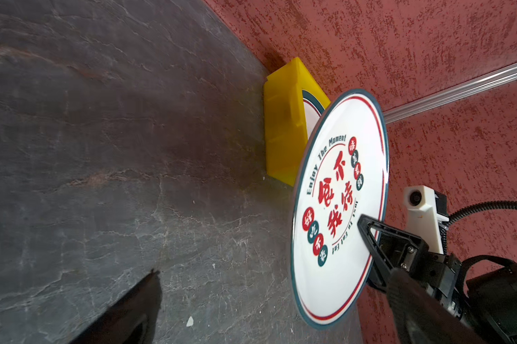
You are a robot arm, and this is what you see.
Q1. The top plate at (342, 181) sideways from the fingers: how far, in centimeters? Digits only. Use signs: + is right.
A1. 7.0

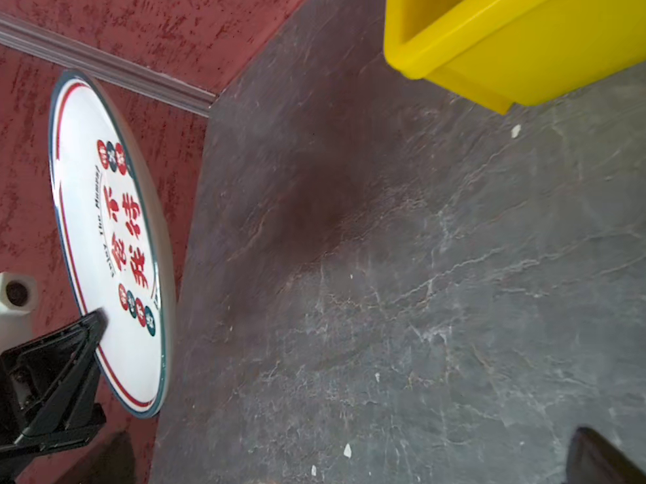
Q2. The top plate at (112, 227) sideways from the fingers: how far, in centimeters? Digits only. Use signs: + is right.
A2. -15.3

